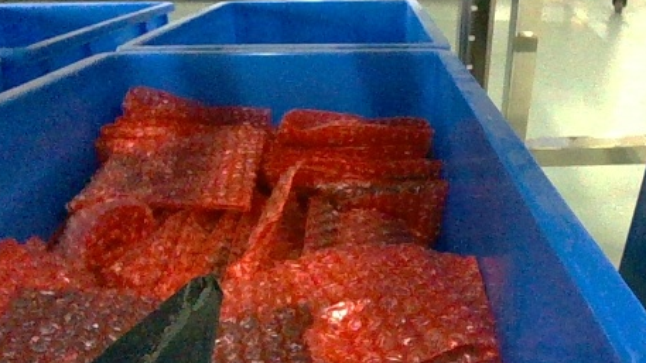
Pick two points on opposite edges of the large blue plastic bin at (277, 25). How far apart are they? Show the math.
Physical span ≈ 34.4 cm
Edges: (167, 26), (434, 24)
Span in the image = √((434 − 167)² + (26 − 24)²) = 267 px
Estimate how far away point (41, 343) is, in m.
0.252
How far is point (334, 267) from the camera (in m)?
0.307
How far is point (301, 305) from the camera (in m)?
0.291
